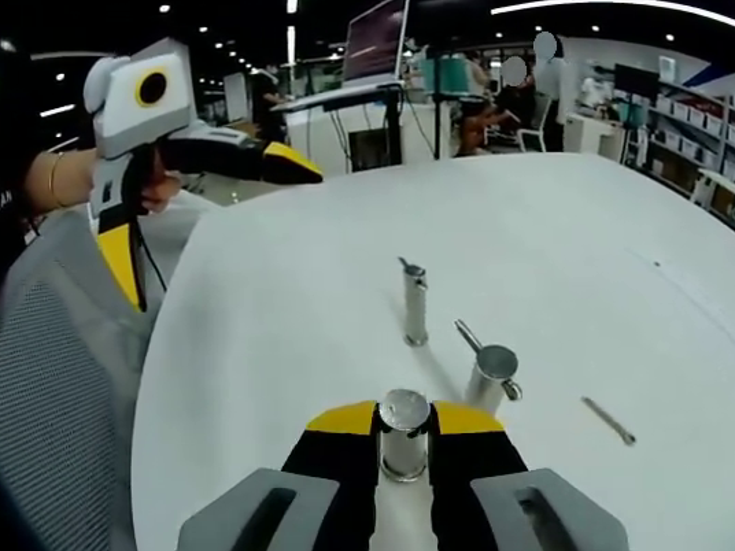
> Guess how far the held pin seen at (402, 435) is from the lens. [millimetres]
Estimated at 101mm.
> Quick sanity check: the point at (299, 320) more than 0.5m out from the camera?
no
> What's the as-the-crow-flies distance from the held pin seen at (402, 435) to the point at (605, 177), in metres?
Around 0.764m, point to point.
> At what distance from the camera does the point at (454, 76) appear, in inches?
56.3in from the camera.
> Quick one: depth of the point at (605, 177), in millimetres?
Estimated at 509mm.
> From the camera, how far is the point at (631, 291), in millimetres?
211mm from the camera.
